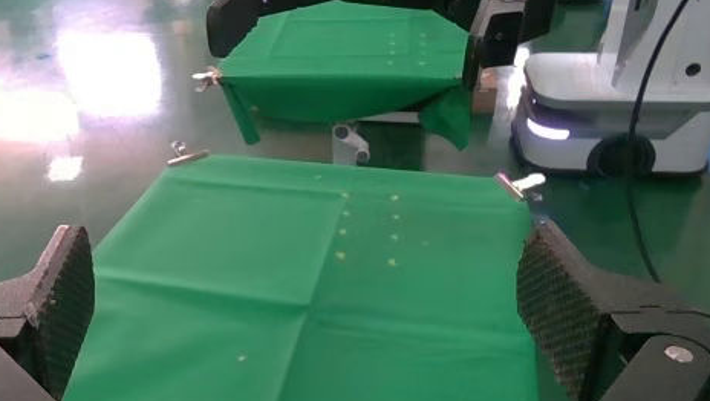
**Of the surface at column 695, row 277 and the surface at column 384, row 332, which one is farther from the camera?**
The surface at column 695, row 277.

**in the picture how much farther away the surface at column 98, row 94 is than the surface at column 596, row 74
Roughly is fine.**
Around 0.7 m.

**I want to know how far the surface at column 384, row 332 is from the surface at column 98, row 94. Roughly is fine.**
Around 2.4 m.

**For this image, is the camera closer to the surface at column 84, row 132 or not, when compared with the surface at column 536, row 84? Yes or no?**
No.

**Is the surface at column 83, row 88 at less than 6 m from the camera? Yes or no?**
Yes.

